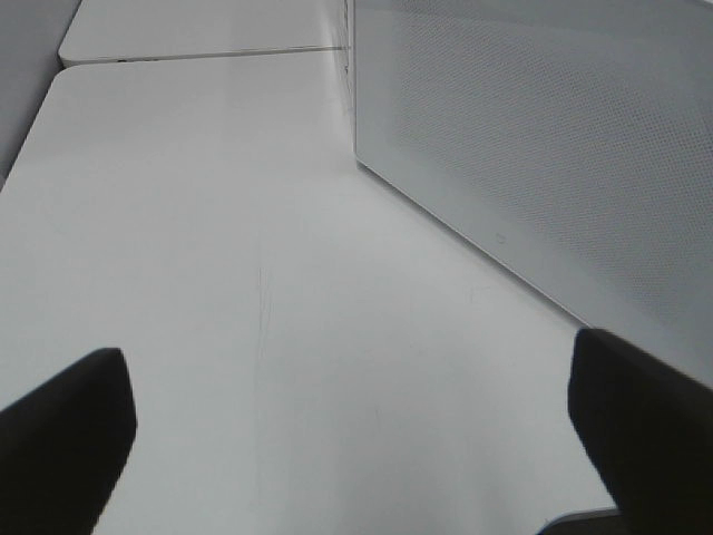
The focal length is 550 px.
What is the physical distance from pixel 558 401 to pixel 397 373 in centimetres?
11.3

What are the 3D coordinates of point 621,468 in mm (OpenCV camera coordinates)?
(50, 42, 104)

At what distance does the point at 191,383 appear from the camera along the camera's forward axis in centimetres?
39.9

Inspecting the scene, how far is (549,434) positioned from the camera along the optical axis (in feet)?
1.211

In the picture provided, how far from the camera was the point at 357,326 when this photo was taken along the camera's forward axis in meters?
0.429

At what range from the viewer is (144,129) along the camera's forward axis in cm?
60.5

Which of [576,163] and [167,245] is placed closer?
[576,163]

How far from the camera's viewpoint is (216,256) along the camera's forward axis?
48.0 cm

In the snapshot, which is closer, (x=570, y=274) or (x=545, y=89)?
(x=545, y=89)

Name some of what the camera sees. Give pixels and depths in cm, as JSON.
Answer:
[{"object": "dotted white panel", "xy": [535, 145], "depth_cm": 35.9}]

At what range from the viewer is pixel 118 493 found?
35.0cm

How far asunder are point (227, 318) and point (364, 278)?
11.6 cm

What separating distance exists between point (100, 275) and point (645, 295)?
416mm

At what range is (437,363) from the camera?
40.5 centimetres

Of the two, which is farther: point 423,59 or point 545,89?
point 423,59

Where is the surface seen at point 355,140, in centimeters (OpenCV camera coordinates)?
(0.1, -9.8, 52.7)

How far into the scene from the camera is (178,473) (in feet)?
1.171

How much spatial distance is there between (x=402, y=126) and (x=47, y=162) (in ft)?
1.226
